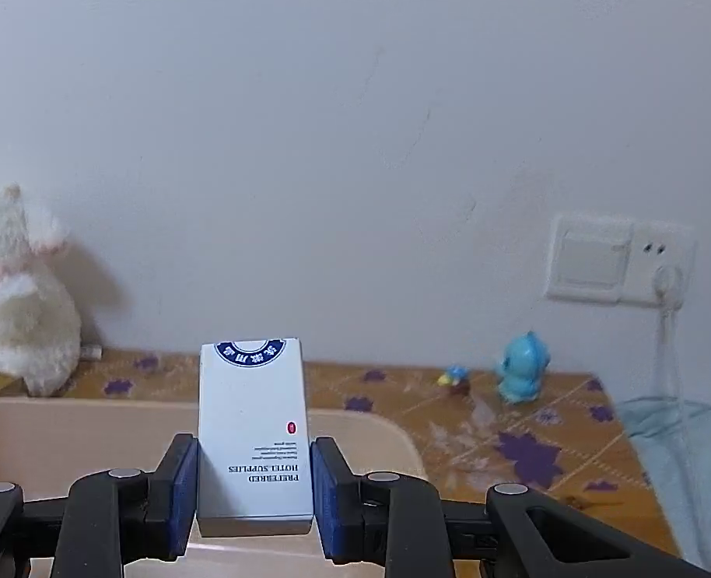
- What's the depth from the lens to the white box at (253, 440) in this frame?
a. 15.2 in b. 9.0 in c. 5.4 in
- c
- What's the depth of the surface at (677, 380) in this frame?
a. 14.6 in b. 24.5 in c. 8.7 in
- b
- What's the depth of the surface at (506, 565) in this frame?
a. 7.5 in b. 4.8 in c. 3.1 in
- c
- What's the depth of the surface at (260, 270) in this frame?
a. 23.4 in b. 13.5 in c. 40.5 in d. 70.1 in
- a
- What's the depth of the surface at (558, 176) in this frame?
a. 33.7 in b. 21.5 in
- b
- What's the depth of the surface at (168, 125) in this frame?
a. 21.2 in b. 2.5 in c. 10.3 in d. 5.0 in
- a
